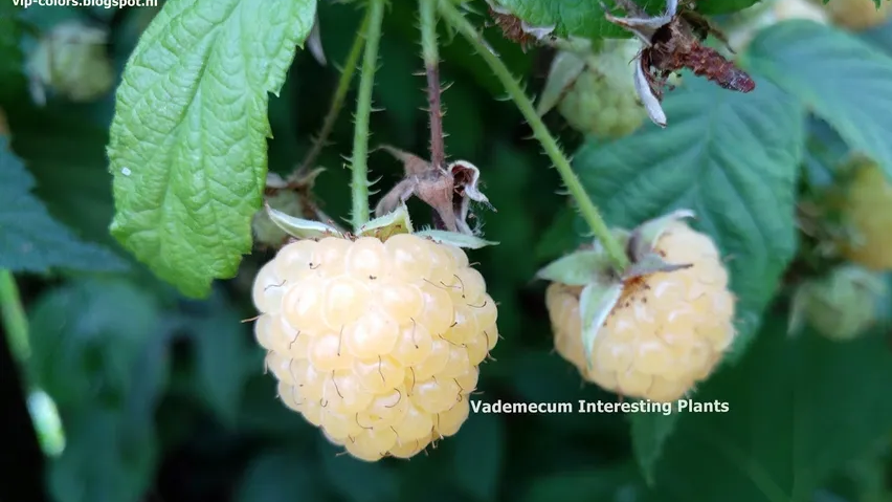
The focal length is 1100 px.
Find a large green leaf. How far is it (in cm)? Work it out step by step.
Location: (713, 184)
Endpoints: (647, 467), (716, 90)
Apparent size = sqrt((716 - 647)^2 + (467 - 90)^2) = 383 px
True size: about 4.1 cm
Depth = focal length * true size / apparent size = 1100 * 4.1 / 383 = 11.8 cm
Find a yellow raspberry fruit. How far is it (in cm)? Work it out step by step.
Location: (375, 339)
Endpoints: (255, 280), (475, 387)
Apparent size = sqrt((475 - 255)^2 + (387 - 280)^2) = 245 px
True size: about 2.0 cm
Depth = focal length * true size / apparent size = 1100 * 2.0 / 245 = 9.0 cm
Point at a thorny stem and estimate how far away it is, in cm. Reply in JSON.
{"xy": [538, 132], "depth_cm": 10.0}
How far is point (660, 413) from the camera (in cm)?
11.3
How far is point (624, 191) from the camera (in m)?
0.12
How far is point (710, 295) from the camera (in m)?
0.10
